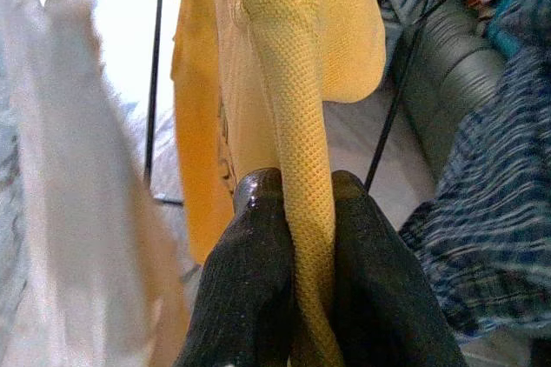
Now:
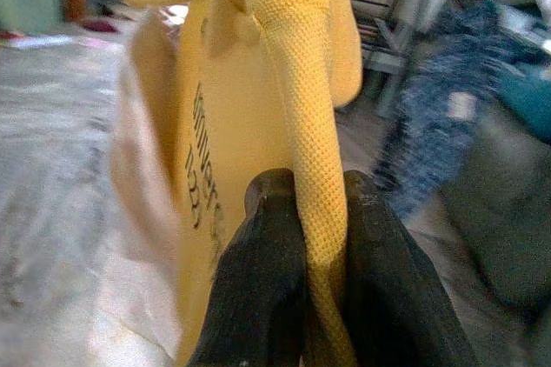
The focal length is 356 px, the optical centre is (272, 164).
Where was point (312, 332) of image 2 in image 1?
on the gripper
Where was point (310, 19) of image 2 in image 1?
moved
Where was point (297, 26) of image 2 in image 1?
moved
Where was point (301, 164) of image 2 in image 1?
moved
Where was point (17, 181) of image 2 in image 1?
out of view
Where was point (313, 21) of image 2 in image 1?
moved
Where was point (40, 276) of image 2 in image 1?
out of view
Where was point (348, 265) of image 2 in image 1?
on the gripper
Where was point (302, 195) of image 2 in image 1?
moved
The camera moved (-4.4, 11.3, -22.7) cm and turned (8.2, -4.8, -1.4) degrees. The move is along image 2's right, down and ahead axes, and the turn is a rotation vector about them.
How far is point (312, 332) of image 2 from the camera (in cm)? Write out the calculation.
In image 1: it moves with the camera, so can't triangulate
Depth by eye: about 6.6 cm
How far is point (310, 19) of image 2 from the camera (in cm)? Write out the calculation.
In image 1: it moved, so can't triangulate
Depth by eye: about 7.9 cm
